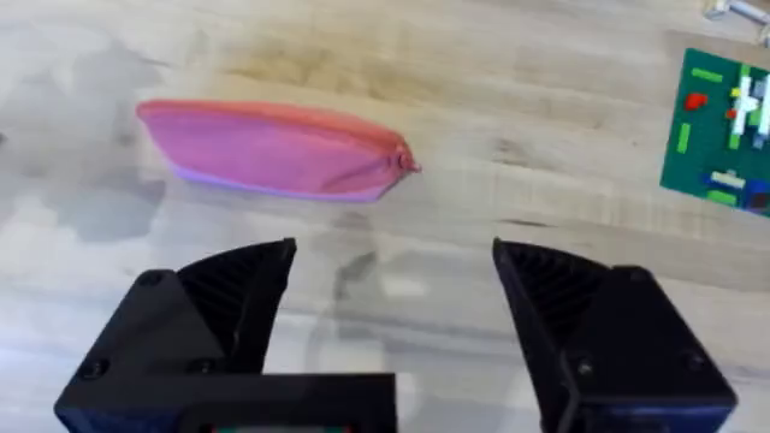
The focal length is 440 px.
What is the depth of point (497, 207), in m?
0.445
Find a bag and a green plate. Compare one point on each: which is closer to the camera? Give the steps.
Bag: pixel (271, 149), depth ~ 36.6 cm
Green plate: pixel (723, 134), depth ~ 46.3 cm
Comparison: 36.6 < 46.3
Answer: bag
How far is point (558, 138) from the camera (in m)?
0.458
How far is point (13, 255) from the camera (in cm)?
41.3
